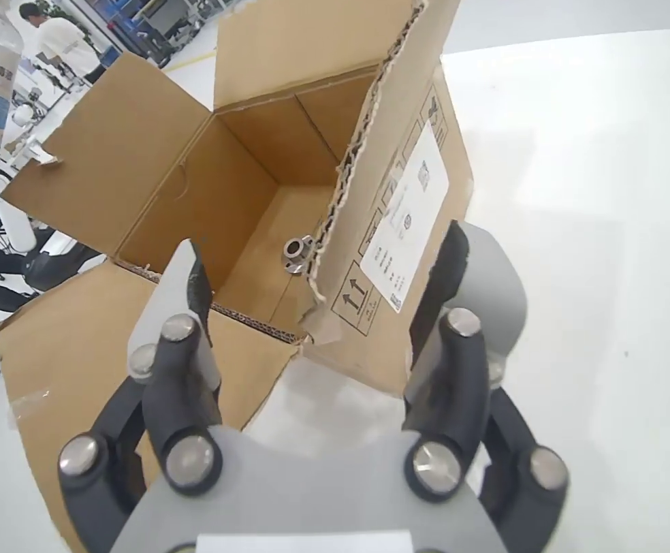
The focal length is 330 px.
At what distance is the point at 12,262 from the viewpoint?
5.987 ft

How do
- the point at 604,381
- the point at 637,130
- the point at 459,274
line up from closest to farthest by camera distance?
the point at 459,274
the point at 604,381
the point at 637,130

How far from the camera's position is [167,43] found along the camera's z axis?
3.780m

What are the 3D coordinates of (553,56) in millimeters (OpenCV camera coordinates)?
(267, -265, 361)

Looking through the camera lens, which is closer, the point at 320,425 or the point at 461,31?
the point at 320,425

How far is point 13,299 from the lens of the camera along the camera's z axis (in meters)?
1.872

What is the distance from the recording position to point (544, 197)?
0.302 metres

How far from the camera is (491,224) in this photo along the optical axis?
313 mm

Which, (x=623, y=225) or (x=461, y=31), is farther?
(x=461, y=31)

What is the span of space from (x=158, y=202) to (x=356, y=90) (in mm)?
253

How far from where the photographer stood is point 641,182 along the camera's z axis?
0.869 feet

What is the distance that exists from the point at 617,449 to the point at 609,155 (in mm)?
248

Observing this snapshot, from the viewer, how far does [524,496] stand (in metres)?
0.068

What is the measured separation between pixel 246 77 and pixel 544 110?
0.340 m

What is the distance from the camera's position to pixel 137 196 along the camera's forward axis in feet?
1.126

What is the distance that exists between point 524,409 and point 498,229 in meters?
0.156

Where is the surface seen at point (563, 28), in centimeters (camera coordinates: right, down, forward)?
(88.8, -94.9, 111.8)

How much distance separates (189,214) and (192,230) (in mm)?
20

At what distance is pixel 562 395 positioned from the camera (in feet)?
0.754

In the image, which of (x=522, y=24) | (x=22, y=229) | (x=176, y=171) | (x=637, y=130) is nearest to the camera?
(x=637, y=130)

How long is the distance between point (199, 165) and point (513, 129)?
374 mm

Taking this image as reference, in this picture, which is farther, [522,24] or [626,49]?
[522,24]

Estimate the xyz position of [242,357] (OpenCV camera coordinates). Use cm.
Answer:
(-5.1, 4.4, 17.9)
